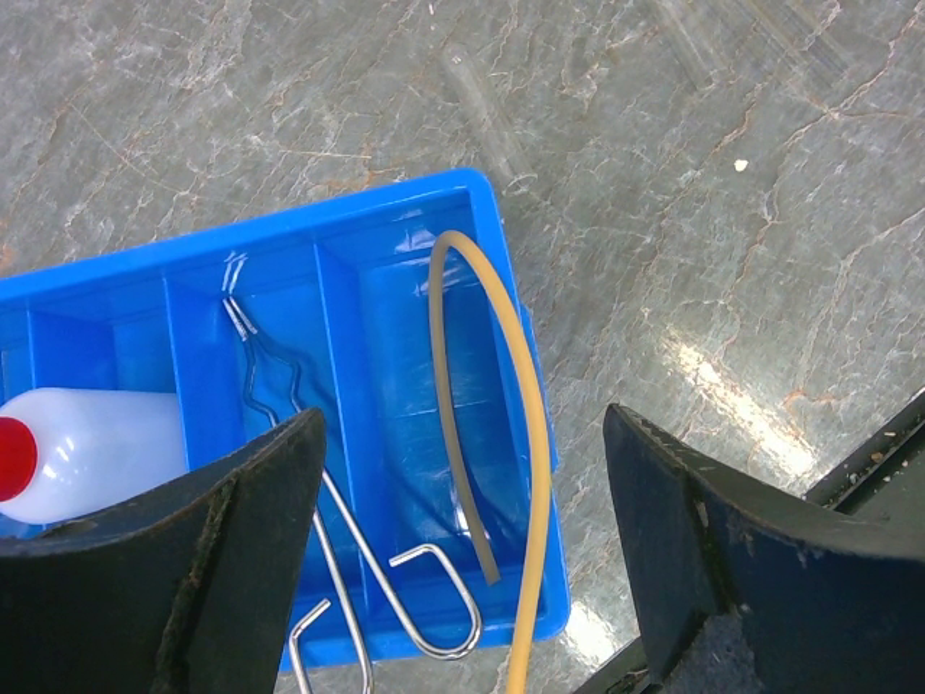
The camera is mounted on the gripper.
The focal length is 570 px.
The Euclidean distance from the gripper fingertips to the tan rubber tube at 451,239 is 12.5 centimetres.
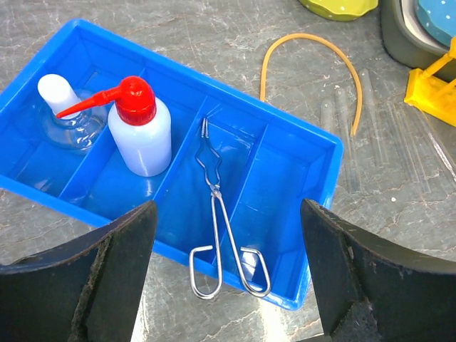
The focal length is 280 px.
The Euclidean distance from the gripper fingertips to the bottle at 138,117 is 13.7 centimetres.
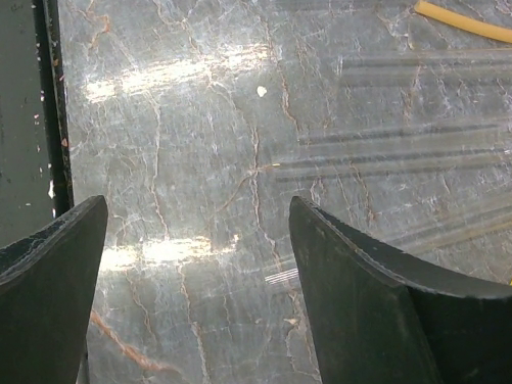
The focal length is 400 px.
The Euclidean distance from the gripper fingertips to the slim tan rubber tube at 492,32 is 23.4 centimetres.
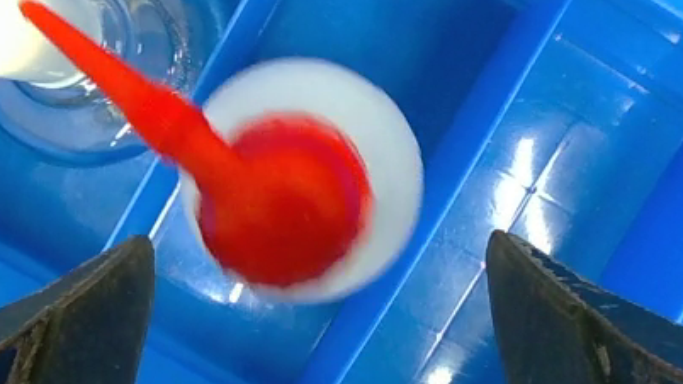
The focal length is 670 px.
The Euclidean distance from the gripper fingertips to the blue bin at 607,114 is 15.6 centimetres.
